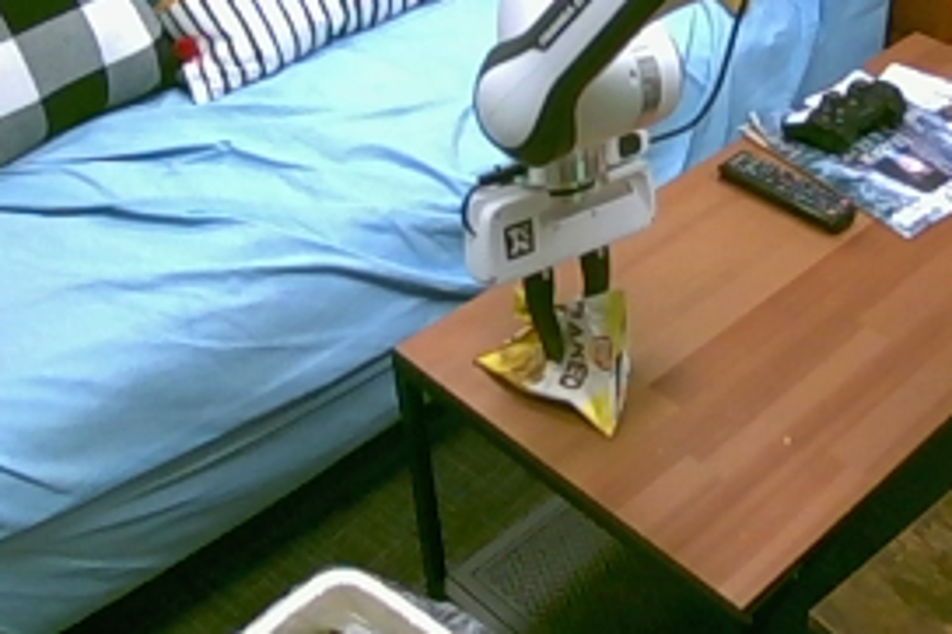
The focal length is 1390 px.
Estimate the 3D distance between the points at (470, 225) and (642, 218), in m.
0.186
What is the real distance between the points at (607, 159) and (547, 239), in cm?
8.8
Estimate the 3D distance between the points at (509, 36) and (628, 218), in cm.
21.9
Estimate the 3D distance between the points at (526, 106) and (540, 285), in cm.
23.9
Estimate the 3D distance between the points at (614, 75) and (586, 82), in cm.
6.5
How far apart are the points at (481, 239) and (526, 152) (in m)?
0.146
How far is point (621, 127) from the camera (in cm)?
110.8
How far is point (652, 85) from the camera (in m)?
1.114
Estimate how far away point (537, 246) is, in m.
1.214
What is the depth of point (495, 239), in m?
1.180
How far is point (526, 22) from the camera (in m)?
1.155
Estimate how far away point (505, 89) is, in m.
1.054
